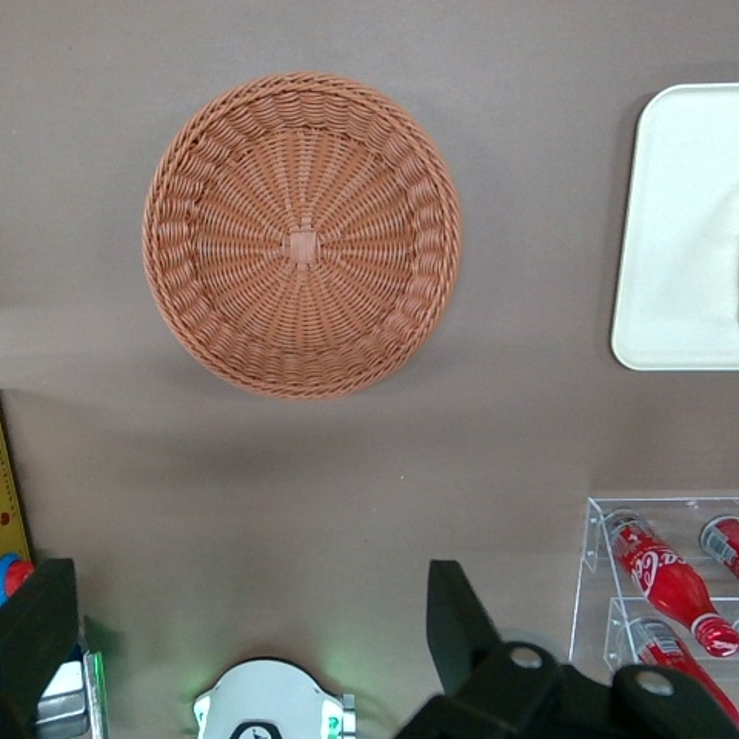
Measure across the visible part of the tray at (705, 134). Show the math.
Actual size ≈ 26.9 cm
Opposite edges: (700, 85), (700, 370)
Apparent size = 370 − 85 = 285 px
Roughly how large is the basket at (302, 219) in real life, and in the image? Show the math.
Actual size ≈ 28.9 cm
Opposite edges: (301, 74), (301, 397)
Apparent size = 397 − 74 = 323 px
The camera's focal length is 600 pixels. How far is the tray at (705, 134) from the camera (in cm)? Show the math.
Distance = focal length × actual size / apparent size = 600 × 26.9 / 285 = 56.6 cm
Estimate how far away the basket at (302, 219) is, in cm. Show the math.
Distance = focal length × actual size / apparent size = 600 × 28.9 / 323 = 53.7 cm
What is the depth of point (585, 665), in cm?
71.1
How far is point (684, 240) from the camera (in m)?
0.574
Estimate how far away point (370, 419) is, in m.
0.648
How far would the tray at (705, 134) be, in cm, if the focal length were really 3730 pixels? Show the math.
Distance = focal length × actual size / apparent size = 3730 × 26.9 / 285 = 352.1 cm
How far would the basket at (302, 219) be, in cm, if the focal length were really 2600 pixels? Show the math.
Distance = focal length × actual size / apparent size = 2600 × 28.9 / 323 = 232.6 cm
